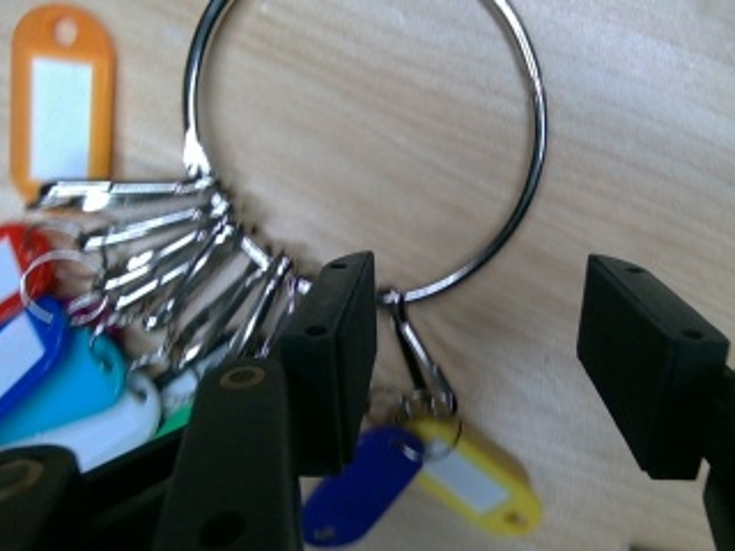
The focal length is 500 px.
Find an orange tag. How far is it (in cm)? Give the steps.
Location: (60, 40)
Endpoints: (12, 103), (111, 103)
Span in the image = 111 - 12 = 99 px
Physical span: about 2.2 cm
Distance = focal length * physical span / span in the image = 500 * 2.2 / 99 = 11.1 cm
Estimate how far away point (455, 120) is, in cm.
12.2
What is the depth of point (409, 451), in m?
0.12
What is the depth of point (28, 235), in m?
0.12
